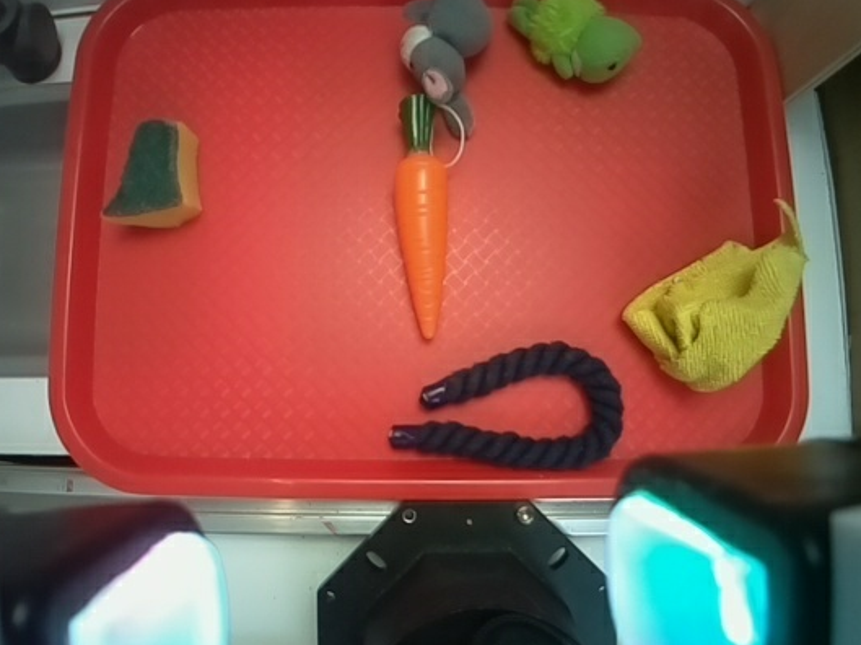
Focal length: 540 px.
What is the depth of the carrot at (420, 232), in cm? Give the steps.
Actual span ≈ 12.5 cm
Edge pixels: (420, 95), (420, 331)
Span in pixels = 331 − 95 = 236 px
Depth = focal length × actual span / span in pixels = 540 × 12.5 / 236 = 28.6 cm
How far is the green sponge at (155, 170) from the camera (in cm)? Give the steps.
Actual span ≈ 5.6 cm
Edge pixels: (150, 226), (161, 119)
Span in pixels = √((161 − 150)² + (226 − 119)²) = 108 px
Depth = focal length × actual span / span in pixels = 540 × 5.6 / 108 = 28.0 cm
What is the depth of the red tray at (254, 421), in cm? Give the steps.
Actual span ≈ 39.8 cm
Edge pixels: (61, 231), (775, 231)
Span in pixels = 775 − 61 = 714 px
Depth = focal length × actual span / span in pixels = 540 × 39.8 / 714 = 30.1 cm
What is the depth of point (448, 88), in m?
0.272
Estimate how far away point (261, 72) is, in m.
0.307
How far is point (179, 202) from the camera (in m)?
0.275
